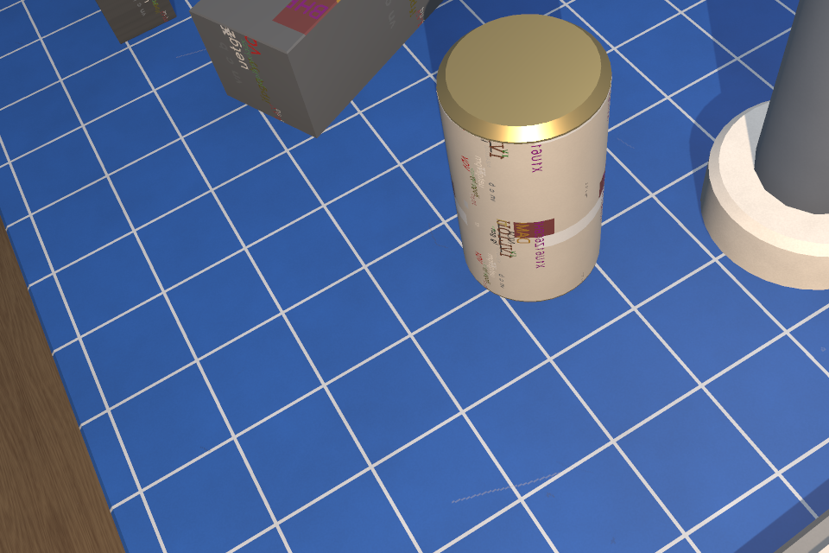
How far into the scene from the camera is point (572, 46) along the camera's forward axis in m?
0.327

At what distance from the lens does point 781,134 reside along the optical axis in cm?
35.5

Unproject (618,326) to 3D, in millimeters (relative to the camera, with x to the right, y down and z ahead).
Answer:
(94, 23, 398)

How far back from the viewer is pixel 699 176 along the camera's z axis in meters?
0.436

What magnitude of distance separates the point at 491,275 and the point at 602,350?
0.060 metres

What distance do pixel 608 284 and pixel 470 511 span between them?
0.413ft

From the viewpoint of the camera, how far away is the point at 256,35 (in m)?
0.441

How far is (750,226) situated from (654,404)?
0.290 feet

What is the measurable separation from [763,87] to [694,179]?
7.2cm

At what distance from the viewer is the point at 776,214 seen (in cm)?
37.7

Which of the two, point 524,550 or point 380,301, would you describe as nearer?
point 524,550

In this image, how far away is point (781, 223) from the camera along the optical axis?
1.229 feet

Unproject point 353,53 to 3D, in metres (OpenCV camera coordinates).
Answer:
(-0.034, -0.123, 0.478)

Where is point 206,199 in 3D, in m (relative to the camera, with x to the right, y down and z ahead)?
(-0.113, -0.042, 0.474)

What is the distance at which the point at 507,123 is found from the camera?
31.2 centimetres

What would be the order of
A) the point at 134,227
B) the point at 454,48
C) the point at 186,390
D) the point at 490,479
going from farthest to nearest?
the point at 134,227, the point at 186,390, the point at 490,479, the point at 454,48

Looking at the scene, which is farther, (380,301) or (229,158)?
(229,158)

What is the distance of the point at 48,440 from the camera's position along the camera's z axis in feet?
4.402

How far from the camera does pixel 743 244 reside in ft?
1.274

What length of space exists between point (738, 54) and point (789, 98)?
0.148m

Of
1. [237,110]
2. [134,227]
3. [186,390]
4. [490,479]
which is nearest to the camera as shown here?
[490,479]

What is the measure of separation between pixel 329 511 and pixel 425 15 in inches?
11.84
